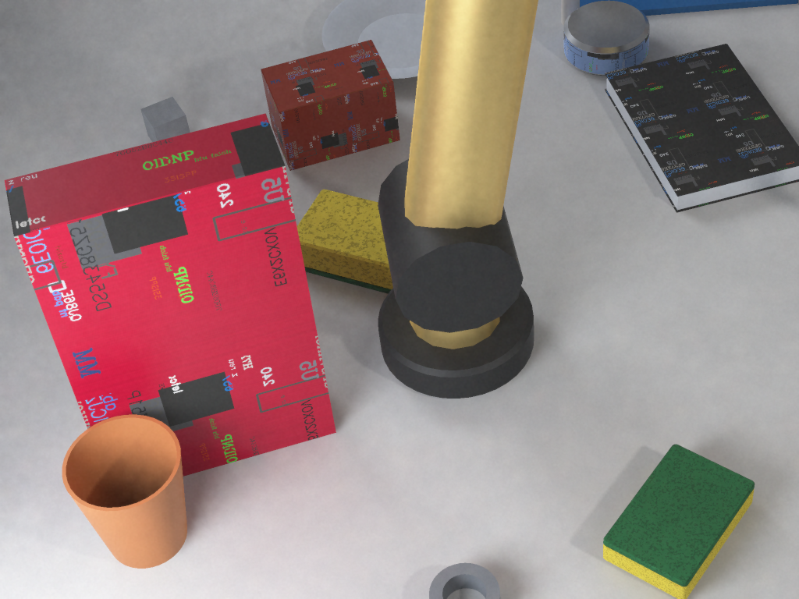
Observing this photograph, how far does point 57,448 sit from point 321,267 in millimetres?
278

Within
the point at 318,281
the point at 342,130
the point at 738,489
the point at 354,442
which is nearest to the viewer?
the point at 738,489

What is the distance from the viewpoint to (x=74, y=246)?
101.6 centimetres

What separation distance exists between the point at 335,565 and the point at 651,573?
0.773 feet

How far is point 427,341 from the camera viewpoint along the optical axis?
124.3 centimetres

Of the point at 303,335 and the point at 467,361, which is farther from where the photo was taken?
the point at 467,361

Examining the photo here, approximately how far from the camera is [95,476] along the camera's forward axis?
1.15 meters

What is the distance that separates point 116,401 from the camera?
1.13 meters

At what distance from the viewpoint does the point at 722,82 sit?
57.37 inches

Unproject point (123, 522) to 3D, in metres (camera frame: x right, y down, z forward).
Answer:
(-0.199, 0.162, 1.097)

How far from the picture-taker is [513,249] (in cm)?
116.1

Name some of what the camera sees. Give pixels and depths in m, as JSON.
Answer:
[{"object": "box", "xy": [180, 290], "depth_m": 1.072}]

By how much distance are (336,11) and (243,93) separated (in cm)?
14.1

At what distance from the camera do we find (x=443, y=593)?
110.6cm

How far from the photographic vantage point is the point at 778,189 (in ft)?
4.53

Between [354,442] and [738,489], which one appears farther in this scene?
[354,442]

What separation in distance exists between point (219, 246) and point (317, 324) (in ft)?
0.90

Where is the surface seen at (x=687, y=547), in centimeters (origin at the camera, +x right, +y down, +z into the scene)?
(20.8, 18.0, 110.0)
